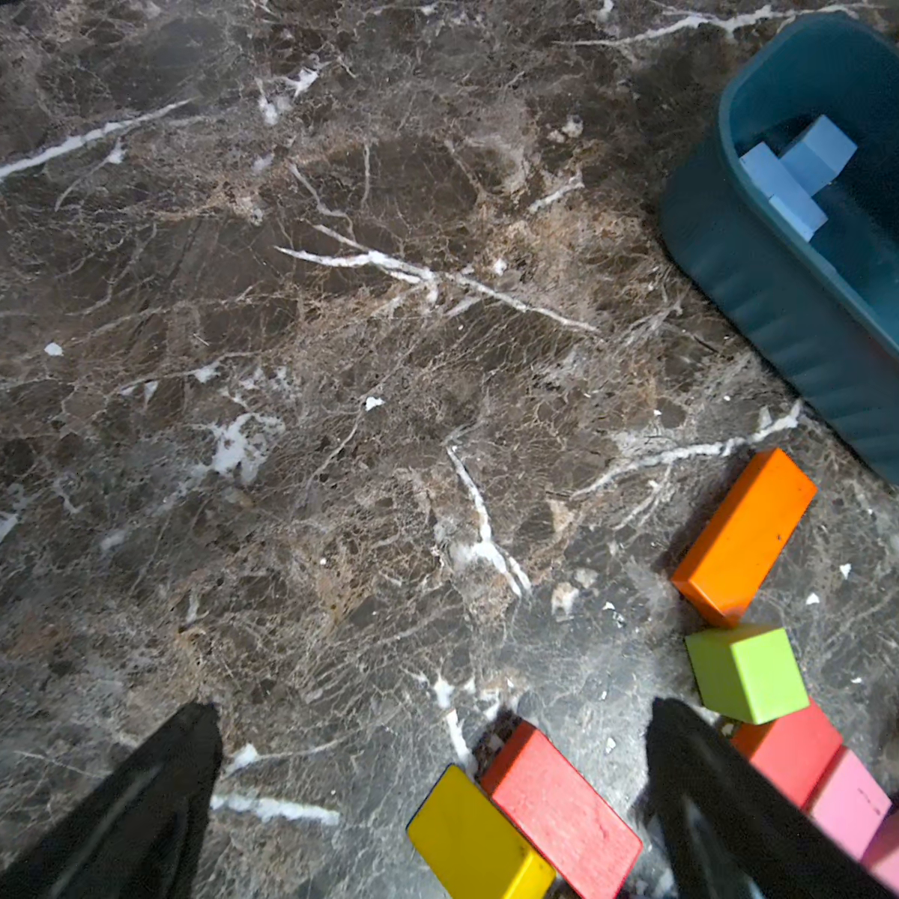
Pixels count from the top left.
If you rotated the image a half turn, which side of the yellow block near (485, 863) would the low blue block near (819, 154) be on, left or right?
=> left
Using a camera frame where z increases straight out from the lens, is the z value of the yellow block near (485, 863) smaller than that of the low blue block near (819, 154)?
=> yes
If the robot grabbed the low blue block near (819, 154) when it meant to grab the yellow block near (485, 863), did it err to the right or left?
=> right
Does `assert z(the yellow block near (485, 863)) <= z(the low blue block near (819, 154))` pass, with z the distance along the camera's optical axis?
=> yes
